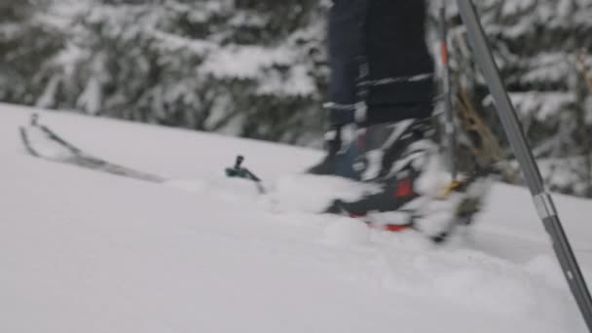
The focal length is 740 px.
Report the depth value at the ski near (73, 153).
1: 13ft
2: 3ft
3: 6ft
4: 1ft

3

